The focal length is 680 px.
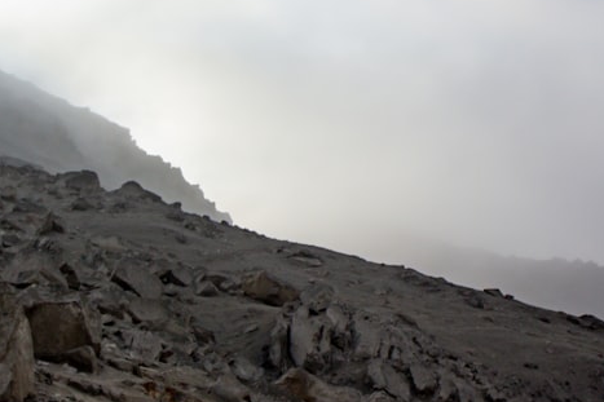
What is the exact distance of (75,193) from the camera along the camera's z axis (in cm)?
2158

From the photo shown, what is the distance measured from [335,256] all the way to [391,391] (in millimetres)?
10885

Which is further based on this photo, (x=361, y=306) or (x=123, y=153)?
(x=123, y=153)

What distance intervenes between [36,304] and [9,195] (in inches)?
523

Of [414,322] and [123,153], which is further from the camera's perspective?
[123,153]

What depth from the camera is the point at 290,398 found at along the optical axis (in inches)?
293

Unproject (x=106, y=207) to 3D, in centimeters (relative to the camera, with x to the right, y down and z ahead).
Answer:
(-599, 20, 2013)

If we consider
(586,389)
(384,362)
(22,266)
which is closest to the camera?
(22,266)

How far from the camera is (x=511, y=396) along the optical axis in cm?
1115

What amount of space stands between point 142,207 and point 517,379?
42.7ft

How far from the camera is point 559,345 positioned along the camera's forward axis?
45.0 feet

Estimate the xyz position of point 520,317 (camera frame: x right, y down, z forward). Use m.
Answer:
(4.87, 2.71, 16.82)

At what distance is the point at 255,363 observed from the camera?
9.87 meters

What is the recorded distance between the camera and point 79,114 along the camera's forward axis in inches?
2704

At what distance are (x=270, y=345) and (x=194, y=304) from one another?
206 centimetres

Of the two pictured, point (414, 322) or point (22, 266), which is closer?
point (22, 266)

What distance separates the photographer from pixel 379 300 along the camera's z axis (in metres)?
15.3

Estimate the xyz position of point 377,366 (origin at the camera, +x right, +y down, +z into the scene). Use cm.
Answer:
(99, 232, 976)

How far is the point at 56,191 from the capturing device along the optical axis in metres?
21.2

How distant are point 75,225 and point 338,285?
22.3ft

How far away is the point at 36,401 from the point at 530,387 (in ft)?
30.9

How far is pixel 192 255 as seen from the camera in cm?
1622

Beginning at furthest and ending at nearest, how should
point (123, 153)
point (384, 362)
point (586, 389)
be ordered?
point (123, 153), point (586, 389), point (384, 362)
